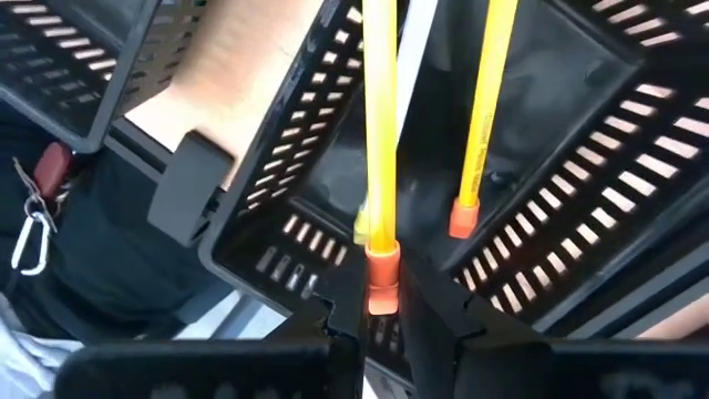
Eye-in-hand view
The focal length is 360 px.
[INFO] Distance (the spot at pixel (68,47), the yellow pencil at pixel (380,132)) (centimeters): 14.2
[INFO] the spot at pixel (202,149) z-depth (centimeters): 16.3
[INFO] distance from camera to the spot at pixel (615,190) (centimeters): 11.6
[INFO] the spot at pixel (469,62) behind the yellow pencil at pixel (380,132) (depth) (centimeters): 5.3
